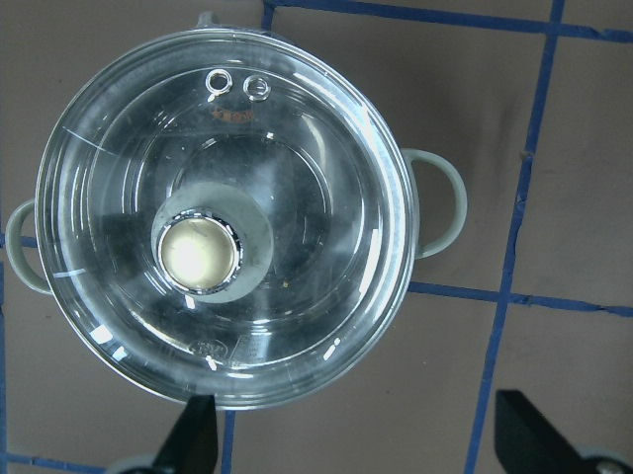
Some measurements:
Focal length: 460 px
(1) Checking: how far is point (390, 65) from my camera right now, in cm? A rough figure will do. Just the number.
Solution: 40
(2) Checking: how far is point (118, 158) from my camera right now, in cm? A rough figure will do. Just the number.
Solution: 32
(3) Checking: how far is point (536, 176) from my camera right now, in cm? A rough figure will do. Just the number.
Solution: 41
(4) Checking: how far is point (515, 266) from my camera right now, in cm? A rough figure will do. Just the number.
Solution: 42
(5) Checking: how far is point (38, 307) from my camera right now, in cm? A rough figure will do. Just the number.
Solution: 45
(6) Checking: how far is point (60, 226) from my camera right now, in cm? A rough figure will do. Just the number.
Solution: 30
